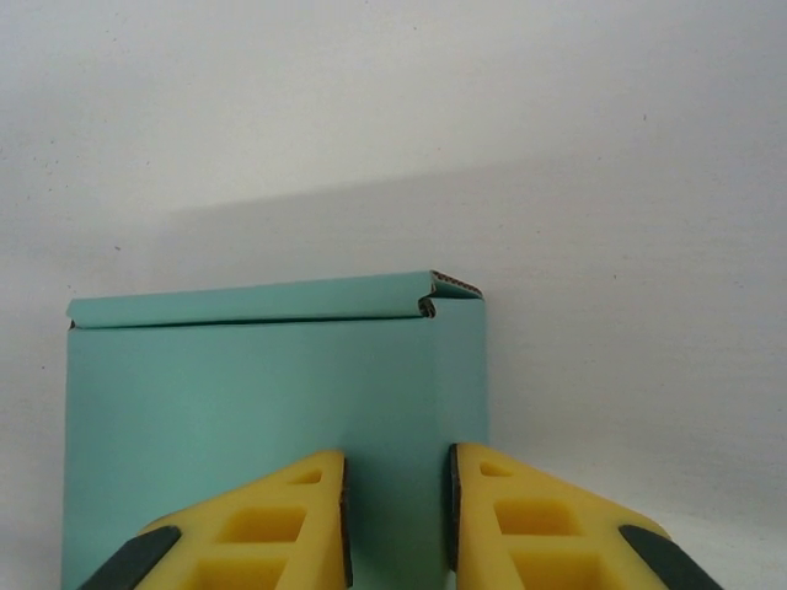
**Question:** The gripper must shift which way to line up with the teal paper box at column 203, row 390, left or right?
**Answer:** left

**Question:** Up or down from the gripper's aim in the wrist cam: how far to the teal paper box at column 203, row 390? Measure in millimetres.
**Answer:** 10 mm up

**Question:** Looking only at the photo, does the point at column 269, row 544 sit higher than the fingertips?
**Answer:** no

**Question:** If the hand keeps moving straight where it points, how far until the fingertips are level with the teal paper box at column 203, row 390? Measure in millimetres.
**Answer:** approx. 13 mm

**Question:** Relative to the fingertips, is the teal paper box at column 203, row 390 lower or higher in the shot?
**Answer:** higher

